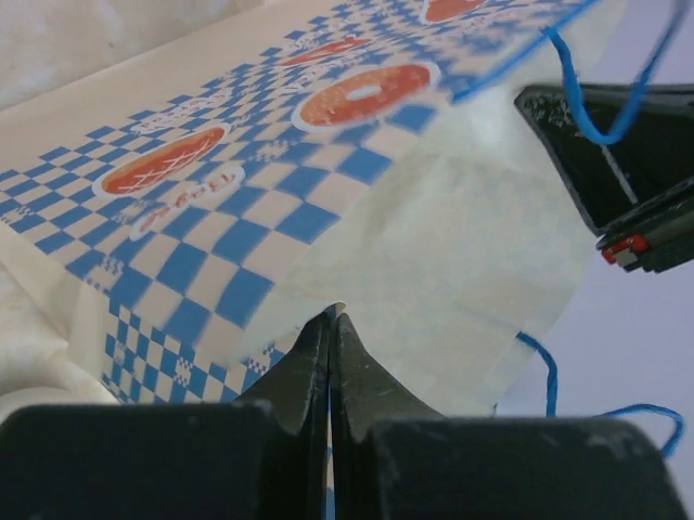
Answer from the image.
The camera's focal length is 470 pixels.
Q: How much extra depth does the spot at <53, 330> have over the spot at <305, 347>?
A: 21.3 centimetres
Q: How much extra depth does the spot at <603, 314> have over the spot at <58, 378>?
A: 44.2 centimetres
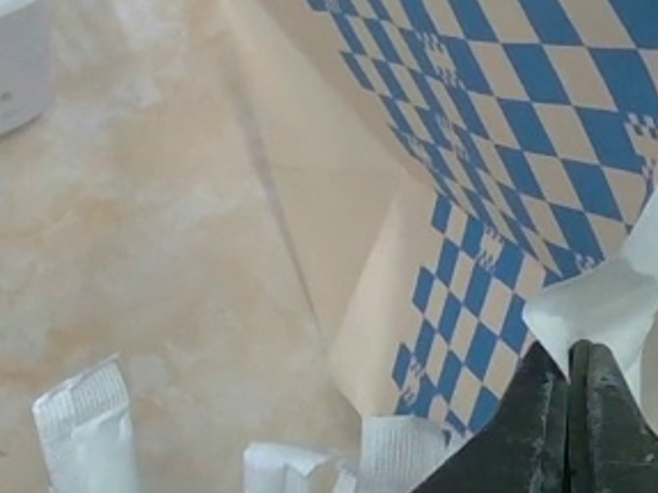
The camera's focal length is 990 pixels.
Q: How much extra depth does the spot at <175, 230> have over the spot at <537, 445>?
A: 32.1 centimetres
